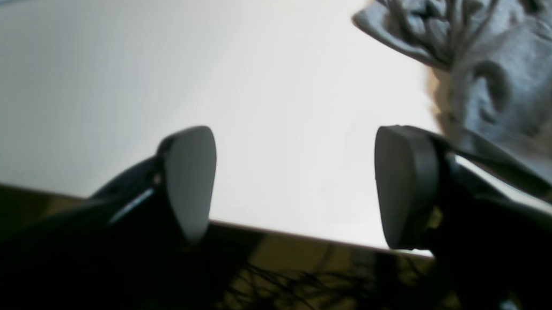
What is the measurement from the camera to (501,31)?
0.232 m

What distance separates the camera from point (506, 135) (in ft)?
0.761

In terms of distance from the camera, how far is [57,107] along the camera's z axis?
255 millimetres

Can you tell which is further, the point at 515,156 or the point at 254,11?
the point at 254,11

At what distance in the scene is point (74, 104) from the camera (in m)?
0.257

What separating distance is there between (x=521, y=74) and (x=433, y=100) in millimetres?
68

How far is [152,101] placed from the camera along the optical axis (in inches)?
10.22

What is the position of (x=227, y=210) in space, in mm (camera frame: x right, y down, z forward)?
(-35, 41, 218)

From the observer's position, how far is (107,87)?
266 mm

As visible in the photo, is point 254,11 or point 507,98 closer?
point 507,98

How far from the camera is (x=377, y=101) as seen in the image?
0.263 meters

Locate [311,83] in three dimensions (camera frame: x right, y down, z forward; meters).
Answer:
(0.034, -0.067, 0.273)

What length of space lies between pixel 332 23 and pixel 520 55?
17.7 cm

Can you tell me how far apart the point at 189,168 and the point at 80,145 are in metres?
0.195

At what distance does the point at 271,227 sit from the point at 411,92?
0.593 ft

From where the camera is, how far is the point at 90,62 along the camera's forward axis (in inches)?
11.05

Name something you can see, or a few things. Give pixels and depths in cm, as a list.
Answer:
- shirt (515, 45): 22.2 cm
